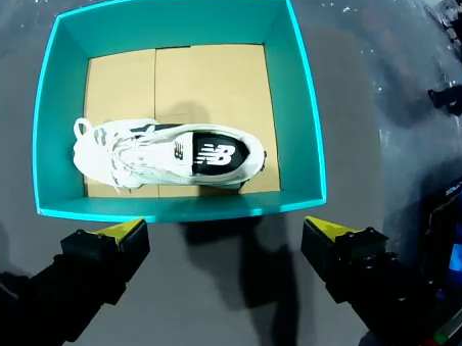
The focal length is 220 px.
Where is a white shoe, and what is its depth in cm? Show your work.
Pixel: (165, 154)
Endpoints: (169, 125), (169, 185)
Apparent size = 185 - 125 = 60 px
True size: about 7.6 cm
Depth = focal length * true size / apparent size = 220 * 7.6 / 60 = 27.9 cm
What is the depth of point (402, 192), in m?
0.417
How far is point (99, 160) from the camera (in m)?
0.274
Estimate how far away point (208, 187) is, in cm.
35.4
